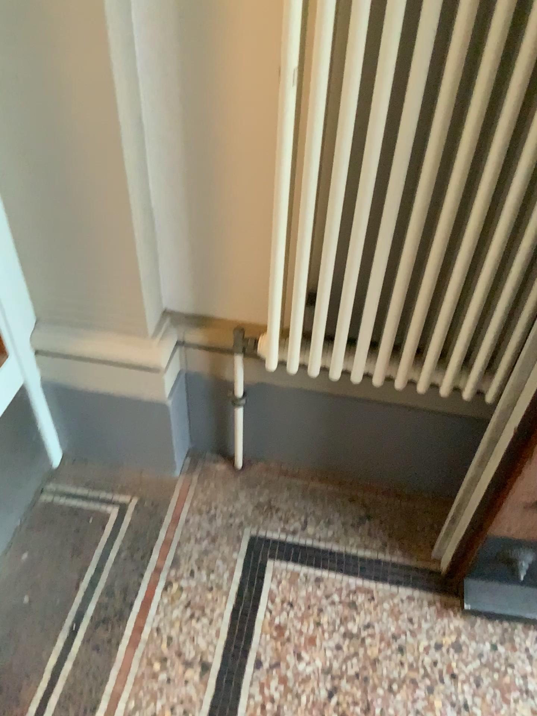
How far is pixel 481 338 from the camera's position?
1.14 meters

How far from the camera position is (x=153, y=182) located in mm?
1164

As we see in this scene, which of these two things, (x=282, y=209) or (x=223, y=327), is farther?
(x=223, y=327)

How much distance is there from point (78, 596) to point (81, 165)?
3.02ft

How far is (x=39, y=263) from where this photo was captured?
1233 millimetres

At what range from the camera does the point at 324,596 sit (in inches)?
53.3

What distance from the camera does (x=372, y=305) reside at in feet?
3.60

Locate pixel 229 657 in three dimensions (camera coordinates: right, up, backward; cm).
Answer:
(-8, -64, -124)

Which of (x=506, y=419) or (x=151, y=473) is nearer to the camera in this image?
(x=506, y=419)

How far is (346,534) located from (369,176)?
890 millimetres

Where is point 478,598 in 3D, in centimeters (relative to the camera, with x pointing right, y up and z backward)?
(47, -55, -132)

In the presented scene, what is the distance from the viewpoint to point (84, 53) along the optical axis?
3.03 ft

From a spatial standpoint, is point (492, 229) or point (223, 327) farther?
point (223, 327)

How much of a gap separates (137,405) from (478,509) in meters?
0.78

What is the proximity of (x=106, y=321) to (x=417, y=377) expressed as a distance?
68 cm

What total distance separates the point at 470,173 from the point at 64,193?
72cm

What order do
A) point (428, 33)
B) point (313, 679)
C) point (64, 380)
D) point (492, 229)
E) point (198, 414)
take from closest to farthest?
point (428, 33) → point (492, 229) → point (313, 679) → point (64, 380) → point (198, 414)

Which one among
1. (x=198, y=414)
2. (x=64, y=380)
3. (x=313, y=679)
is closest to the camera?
(x=313, y=679)

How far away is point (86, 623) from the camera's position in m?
1.28

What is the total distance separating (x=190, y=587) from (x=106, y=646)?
211 millimetres

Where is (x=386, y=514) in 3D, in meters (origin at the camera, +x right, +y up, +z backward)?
(0.30, -0.42, -1.51)

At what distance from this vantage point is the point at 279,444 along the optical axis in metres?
1.55

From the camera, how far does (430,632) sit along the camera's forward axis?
1299 millimetres
